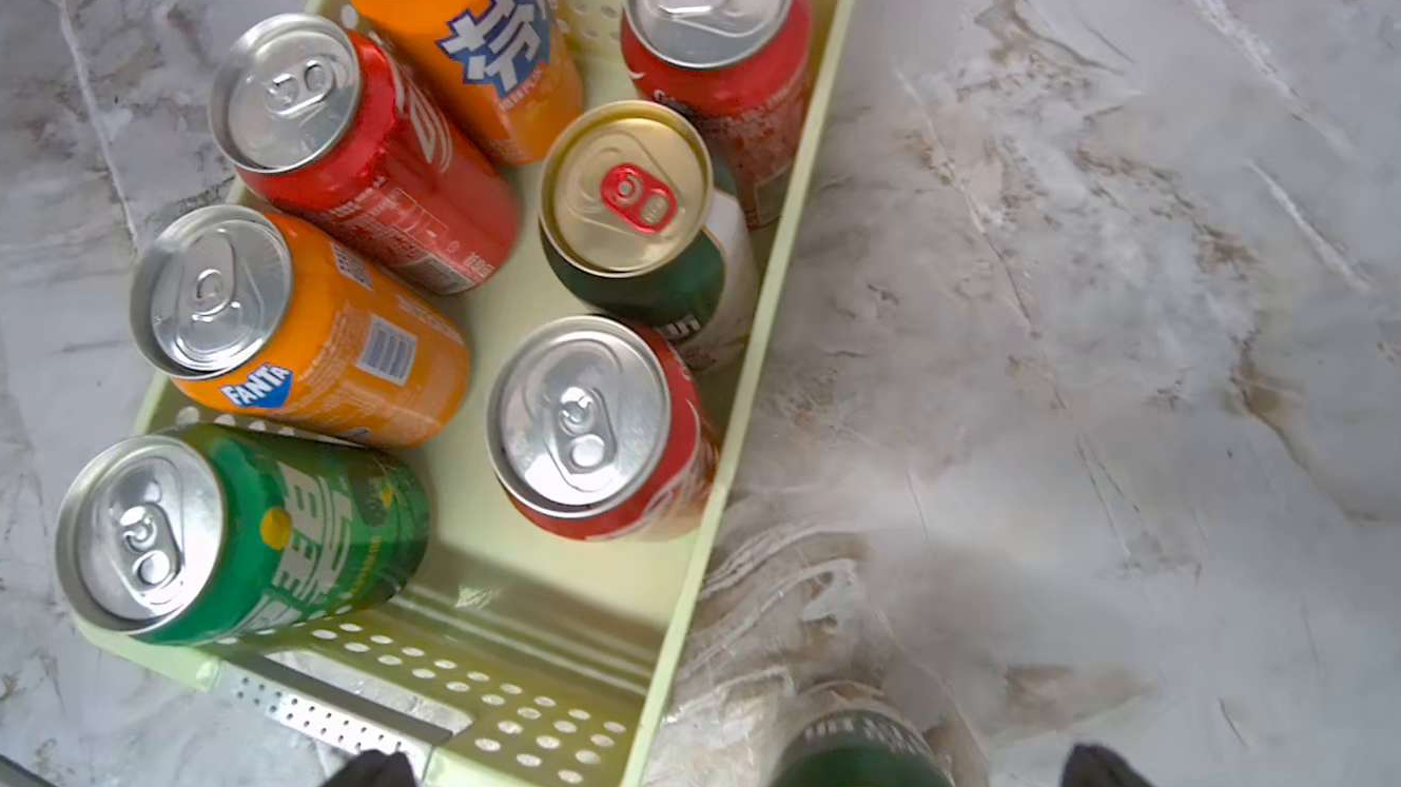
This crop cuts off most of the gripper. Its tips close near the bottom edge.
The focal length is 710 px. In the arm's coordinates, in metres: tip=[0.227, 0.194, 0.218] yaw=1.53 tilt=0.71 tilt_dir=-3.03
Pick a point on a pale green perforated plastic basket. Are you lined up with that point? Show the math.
Pale green perforated plastic basket: at (510, 670)
Going straight down, the gripper lands at: (807, 638)
Offset right in the picture ≈ -0.125 m
Offset up in the picture ≈ -0.014 m
Picture right, in the arm's axes = (cos(yaw), sin(yaw)) = (cos(1.53), sin(1.53)) = (0.041, 0.999)
Picture up, in the arm's axes = (-sin(yaw), cos(yaw)) = (-0.999, 0.041)
Move = offset right × picture right + offset up × picture up = -0.125 × (0.041, 0.999) + (-0.014) × (-0.999, 0.041) = (0.009, -0.125) m
Target = tip + move = (0.227, 0.194) + (0.009, -0.125) = (0.236, 0.069) m
Length of the move = √(0.009² + (-0.125)²) = 0.125 m
Lined up (within 0.02 m)? 0.125 ≥ 0.02, so no
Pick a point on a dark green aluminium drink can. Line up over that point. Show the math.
Dark green aluminium drink can: at (229, 534)
Going straight down, the gripper lands at: (807, 638)
Offset right in the picture ≈ -0.164 m
Offset up in the picture ≈ 0.033 m
Picture right, in the arm's axes = (cos(yaw), sin(yaw)) = (cos(1.53), sin(1.53)) = (0.041, 0.999)
Picture up, in the arm's axes = (-sin(yaw), cos(yaw)) = (-0.999, 0.041)
Move = offset right × picture right + offset up × picture up = -0.164 × (0.041, 0.999) + 0.033 × (-0.999, 0.041) = (-0.040, -0.162) m
Target = tip + move = (0.227, 0.194) + (-0.040, -0.162) = (0.187, 0.032) m
Length of the move = √((-0.040)² + (-0.162)²) = 0.167 m
Already lined up (within 0.02 m)? 0.167 ≥ 0.02, so no
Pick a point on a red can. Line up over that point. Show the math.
Red can: at (342, 143)
Going straight down, the gripper lands at: (807, 638)
Offset right in the picture ≈ -0.143 m
Offset up in the picture ≈ 0.149 m
Picture right, in the arm's axes = (cos(yaw), sin(yaw)) = (cos(1.53), sin(1.53)) = (0.041, 0.999)
Picture up, in the arm's axes = (-sin(yaw), cos(yaw)) = (-0.999, 0.041)
Move = offset right × picture right + offset up × picture up = -0.143 × (0.041, 0.999) + 0.149 × (-0.999, 0.041) = (-0.155, -0.137) m
Target = tip + move = (0.227, 0.194) + (-0.155, -0.137) = (0.072, 0.057) m
Length of the move = √((-0.155)² + (-0.137)²) = 0.207 m
Already lined up (within 0.02 m)? 0.207 ≥ 0.02, so no
